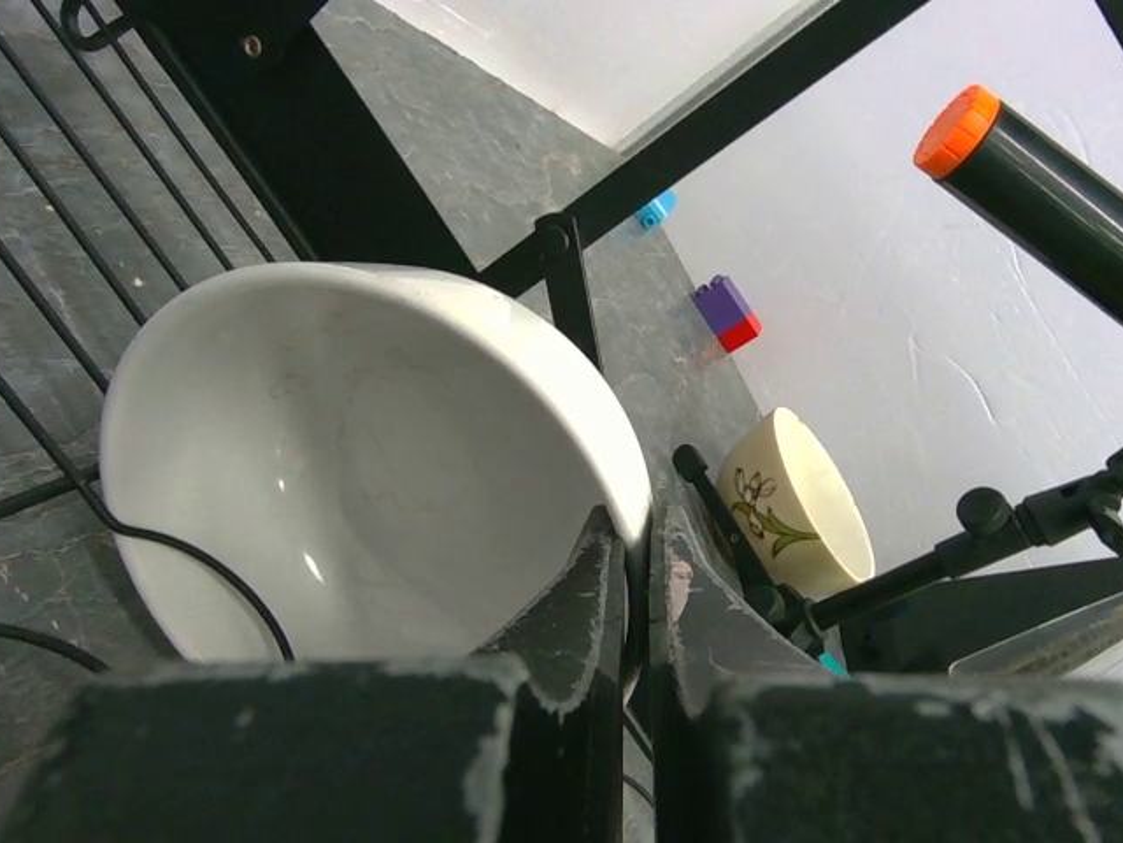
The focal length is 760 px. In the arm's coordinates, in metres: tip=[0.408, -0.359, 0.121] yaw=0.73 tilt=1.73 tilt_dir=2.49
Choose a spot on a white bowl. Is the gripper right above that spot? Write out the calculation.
White bowl: pixel (365, 431)
Spot straight below the gripper: (444, 635)
Offset right in the picture: about -0.042 m
Offset up in the picture: about 0.019 m
Picture right, in the arm's axes = (cos(yaw), sin(yaw)) = (cos(0.73), sin(0.73)) = (0.745, 0.667)
Picture up, in the arm's axes = (-sin(yaw), cos(yaw)) = (-0.667, 0.745)
Move = offset right * picture right + offset up * picture up = -0.042 * (0.745, 0.667) + 0.019 * (-0.667, 0.745) = (-0.044, -0.014) m
Target = tip + move = (0.408, -0.359) + (-0.044, -0.014) = (0.364, -0.373) m
Distance to move = sqrt((-0.044)^2 + (-0.014)^2) = 0.046 m
Lined up (within 0.02 m)? 0.046 >= 0.02, so no
